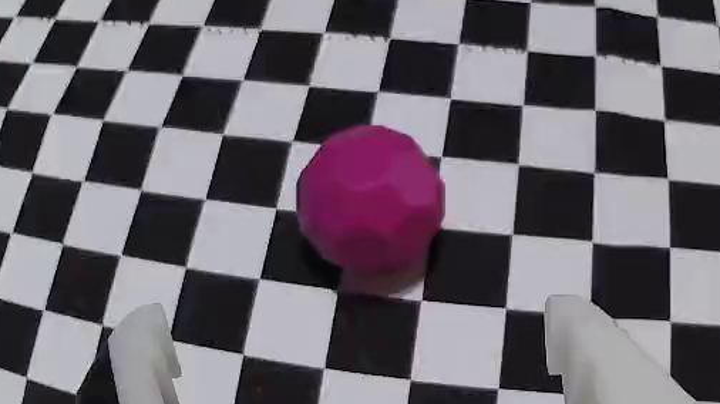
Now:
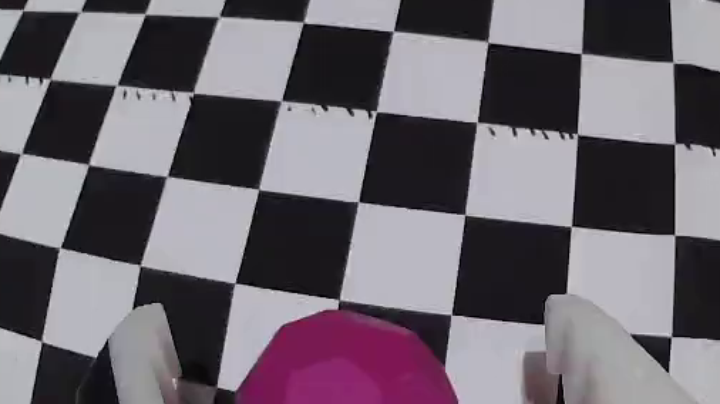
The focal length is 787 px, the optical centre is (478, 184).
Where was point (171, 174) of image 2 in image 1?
[245, 80]
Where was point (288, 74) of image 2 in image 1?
[328, 16]
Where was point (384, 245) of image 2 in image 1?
[396, 117]
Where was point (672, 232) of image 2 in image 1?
[593, 109]
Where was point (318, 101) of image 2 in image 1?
[350, 32]
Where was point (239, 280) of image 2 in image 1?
[295, 141]
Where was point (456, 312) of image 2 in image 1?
[444, 156]
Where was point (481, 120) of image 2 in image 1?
[461, 42]
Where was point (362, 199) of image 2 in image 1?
[381, 89]
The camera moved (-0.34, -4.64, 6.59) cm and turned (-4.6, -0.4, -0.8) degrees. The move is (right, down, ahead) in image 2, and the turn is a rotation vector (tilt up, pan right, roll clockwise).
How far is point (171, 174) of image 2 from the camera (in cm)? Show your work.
Match in image 1: (245, 80)
Lens distortion: too large to triangulate
Estimated depth: about 14.6 cm
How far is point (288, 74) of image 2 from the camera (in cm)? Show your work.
Match in image 1: (328, 16)
Lens distortion: too large to triangulate
Estimated depth: about 15.7 cm
